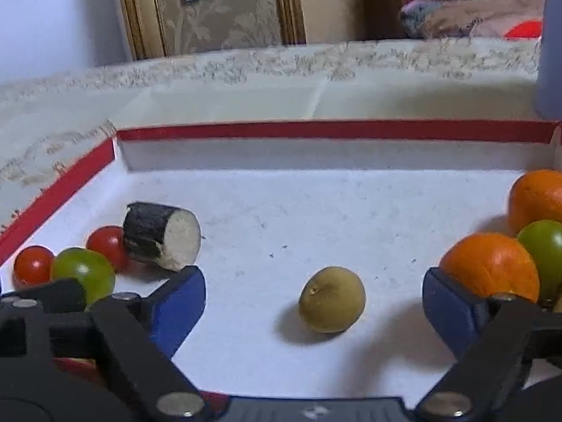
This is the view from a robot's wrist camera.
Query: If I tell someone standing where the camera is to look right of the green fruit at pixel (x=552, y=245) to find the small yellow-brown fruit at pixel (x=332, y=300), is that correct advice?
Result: no
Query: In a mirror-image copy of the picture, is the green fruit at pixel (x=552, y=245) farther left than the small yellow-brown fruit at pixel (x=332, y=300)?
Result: yes
